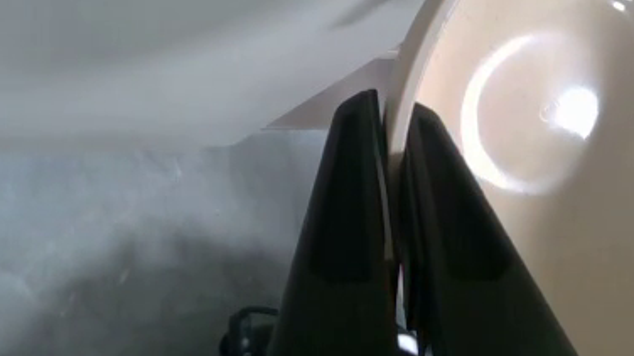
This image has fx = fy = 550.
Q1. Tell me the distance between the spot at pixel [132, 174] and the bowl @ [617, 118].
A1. Close to 67.6 centimeters.

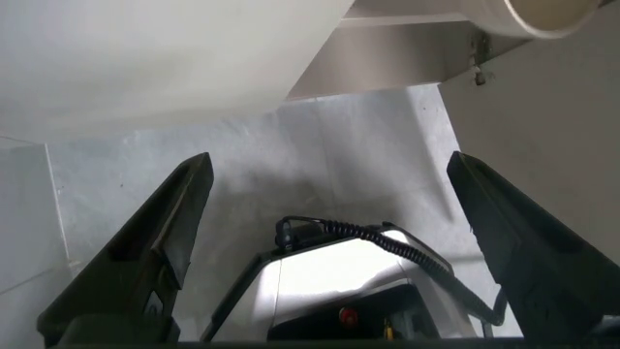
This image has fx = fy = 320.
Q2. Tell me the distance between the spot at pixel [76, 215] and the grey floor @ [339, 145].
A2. Close to 56.5 centimeters.

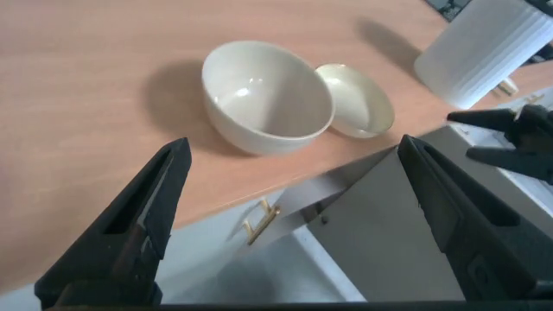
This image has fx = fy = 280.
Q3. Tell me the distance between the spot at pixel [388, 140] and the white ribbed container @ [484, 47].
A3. Close to 28.2 centimeters.

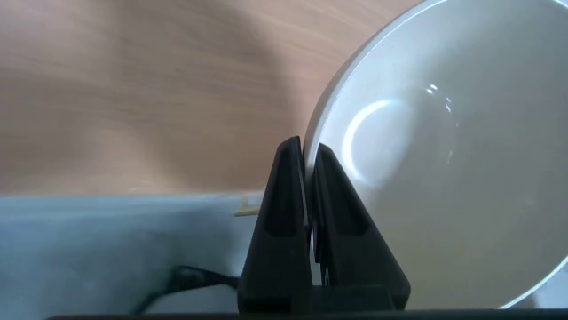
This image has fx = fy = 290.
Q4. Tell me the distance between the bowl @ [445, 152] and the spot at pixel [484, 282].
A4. Close to 7.1 centimeters.

